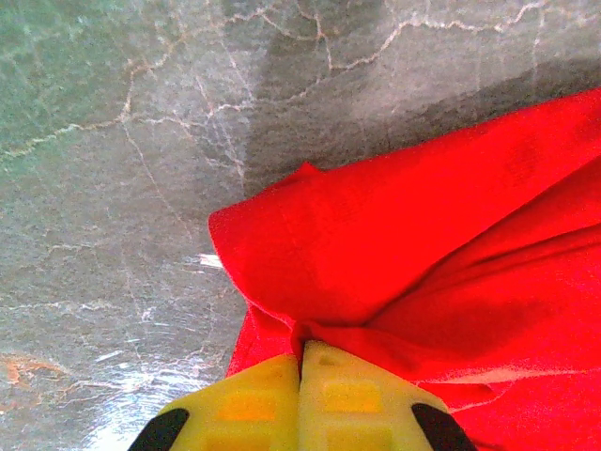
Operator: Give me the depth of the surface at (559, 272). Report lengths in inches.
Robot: Around 3.2in.
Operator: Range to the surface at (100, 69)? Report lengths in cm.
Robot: 7.1cm or so.
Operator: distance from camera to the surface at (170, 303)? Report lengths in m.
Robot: I'd estimate 0.098m.
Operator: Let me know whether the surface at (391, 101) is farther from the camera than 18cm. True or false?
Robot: false
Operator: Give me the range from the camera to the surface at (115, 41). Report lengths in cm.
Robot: Estimated at 6.9cm.
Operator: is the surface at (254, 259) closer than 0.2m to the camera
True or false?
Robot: true
